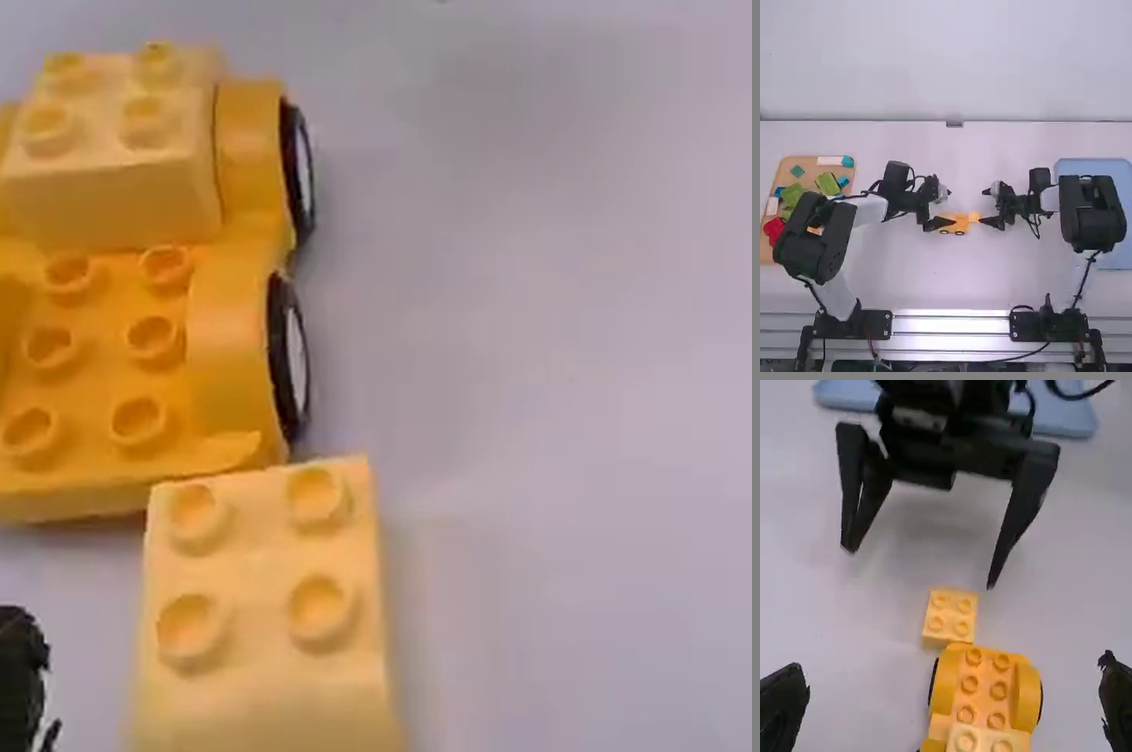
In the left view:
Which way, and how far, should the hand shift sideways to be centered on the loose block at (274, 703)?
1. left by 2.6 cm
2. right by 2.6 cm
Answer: 1. left by 2.6 cm
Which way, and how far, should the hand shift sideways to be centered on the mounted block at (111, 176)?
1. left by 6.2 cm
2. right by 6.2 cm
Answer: 1. left by 6.2 cm
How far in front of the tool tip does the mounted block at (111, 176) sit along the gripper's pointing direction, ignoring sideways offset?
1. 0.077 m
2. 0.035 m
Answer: 1. 0.077 m
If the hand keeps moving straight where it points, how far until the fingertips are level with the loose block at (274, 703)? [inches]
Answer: 0.4 in.
